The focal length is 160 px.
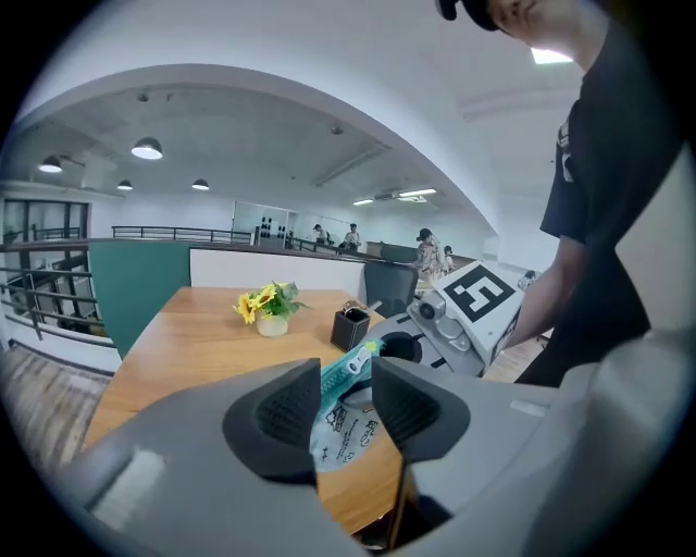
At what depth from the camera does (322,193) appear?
5290 mm

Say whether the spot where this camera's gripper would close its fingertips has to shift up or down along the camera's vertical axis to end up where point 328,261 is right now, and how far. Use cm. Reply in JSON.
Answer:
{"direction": "up", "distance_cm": 16.0}

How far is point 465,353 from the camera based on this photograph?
125mm

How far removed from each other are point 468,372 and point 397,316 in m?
0.099

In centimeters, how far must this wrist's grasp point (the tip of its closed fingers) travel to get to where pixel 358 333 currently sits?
40.6

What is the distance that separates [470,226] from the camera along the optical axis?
12.446 ft

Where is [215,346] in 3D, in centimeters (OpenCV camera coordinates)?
(-38.3, 19.9, 37.9)

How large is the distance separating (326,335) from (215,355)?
0.365m

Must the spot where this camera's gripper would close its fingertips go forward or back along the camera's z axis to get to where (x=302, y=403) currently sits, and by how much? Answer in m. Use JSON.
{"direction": "back", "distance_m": 0.033}

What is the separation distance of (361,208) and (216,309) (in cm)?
576.3

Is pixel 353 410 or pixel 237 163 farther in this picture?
pixel 237 163

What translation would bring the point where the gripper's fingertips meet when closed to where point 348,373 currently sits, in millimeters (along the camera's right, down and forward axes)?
(-8, 33, 26)

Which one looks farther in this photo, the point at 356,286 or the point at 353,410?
the point at 356,286

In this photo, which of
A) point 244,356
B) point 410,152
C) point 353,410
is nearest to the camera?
point 353,410

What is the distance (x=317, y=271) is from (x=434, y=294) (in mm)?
921

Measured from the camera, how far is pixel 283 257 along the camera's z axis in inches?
35.27

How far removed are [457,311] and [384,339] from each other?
3.15 inches

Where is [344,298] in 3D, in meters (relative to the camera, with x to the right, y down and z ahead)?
(-0.026, 0.128, 1.006)

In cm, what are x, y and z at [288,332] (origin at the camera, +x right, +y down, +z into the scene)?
(-21.3, 19.5, 55.1)

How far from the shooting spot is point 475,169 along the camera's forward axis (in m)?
1.932

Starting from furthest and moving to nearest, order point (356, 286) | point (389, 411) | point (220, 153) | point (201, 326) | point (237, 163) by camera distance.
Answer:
point (237, 163) > point (220, 153) > point (356, 286) > point (201, 326) > point (389, 411)

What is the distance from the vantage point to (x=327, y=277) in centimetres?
108.7

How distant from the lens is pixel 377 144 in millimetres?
2623

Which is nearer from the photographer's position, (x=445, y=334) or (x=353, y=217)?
(x=445, y=334)

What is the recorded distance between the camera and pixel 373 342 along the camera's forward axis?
17.0 centimetres

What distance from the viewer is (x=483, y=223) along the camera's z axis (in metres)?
2.900

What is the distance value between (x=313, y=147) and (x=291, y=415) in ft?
14.246
